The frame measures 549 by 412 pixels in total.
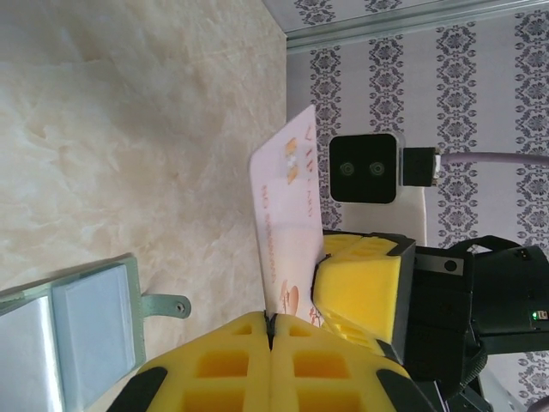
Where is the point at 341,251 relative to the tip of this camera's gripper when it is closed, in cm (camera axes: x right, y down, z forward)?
(3.1, -1.6, 5.3)

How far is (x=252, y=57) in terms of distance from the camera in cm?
56.6

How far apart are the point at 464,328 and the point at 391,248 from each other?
0.07 metres

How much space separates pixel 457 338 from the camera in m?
0.17

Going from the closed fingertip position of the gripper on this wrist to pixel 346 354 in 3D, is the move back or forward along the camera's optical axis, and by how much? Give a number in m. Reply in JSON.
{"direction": "back", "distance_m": 0.025}

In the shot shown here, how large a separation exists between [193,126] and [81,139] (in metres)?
0.16

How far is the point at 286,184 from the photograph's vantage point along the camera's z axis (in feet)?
0.32

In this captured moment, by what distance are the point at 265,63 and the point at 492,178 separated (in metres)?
0.48

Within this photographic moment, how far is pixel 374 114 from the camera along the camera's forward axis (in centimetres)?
72.8

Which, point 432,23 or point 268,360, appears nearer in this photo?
point 268,360

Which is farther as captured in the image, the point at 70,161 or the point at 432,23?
the point at 432,23

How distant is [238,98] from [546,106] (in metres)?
0.56

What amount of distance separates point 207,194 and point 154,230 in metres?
0.11

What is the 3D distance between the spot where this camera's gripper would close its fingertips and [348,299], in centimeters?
4.5

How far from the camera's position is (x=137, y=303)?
0.31 metres

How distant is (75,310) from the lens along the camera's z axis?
0.24 m

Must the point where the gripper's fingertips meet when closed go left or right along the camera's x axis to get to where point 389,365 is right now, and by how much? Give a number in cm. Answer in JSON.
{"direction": "right", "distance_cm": 2.3}

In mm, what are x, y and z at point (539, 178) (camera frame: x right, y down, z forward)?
(495, -56, 611)

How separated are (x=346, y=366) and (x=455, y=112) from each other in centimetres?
73.5

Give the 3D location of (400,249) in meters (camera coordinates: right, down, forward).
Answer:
(0.057, 0.017, 0.145)

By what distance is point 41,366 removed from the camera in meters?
0.23

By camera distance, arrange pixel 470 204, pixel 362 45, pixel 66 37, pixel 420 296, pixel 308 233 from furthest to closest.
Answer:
pixel 362 45
pixel 470 204
pixel 66 37
pixel 420 296
pixel 308 233

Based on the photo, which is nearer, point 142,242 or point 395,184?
point 395,184

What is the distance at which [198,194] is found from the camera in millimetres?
415

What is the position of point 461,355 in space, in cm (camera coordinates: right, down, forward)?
(9.4, 7.2, 16.3)

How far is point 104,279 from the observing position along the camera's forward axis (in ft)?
0.90

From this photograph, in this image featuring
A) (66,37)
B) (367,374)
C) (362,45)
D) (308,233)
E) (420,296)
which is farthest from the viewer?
(362,45)
